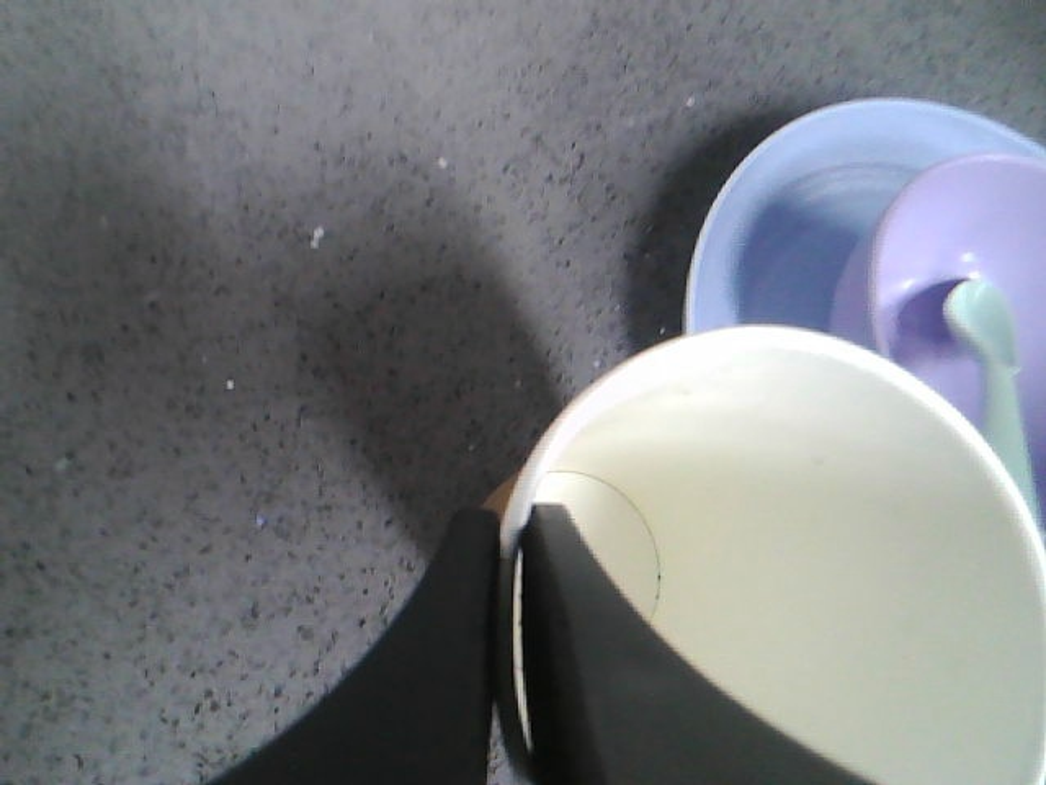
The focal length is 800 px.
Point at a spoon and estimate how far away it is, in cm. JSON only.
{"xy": [978, 318], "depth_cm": 30.6}
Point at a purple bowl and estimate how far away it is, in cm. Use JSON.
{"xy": [968, 219], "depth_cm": 28.8}
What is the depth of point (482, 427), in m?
0.264
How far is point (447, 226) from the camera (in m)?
0.285
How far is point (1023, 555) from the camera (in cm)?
12.7
